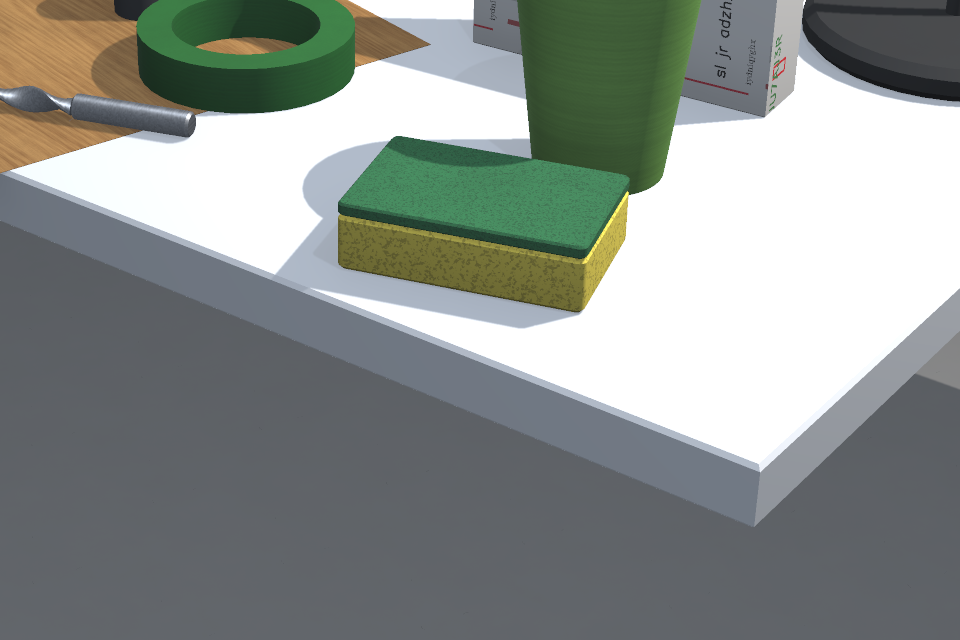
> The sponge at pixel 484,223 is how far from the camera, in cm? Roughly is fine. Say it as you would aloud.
Ninety-seven centimetres.
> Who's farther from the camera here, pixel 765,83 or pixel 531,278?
Pixel 765,83.
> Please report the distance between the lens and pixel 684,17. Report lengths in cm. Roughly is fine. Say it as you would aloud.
One hundred two centimetres.
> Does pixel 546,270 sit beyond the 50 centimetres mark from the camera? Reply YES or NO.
YES.
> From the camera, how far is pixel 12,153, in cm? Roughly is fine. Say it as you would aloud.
One hundred eight centimetres.
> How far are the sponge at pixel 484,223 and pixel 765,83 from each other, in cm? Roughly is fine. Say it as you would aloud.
Twenty-three centimetres.
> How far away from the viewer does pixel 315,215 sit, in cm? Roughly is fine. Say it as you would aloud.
One hundred four centimetres.
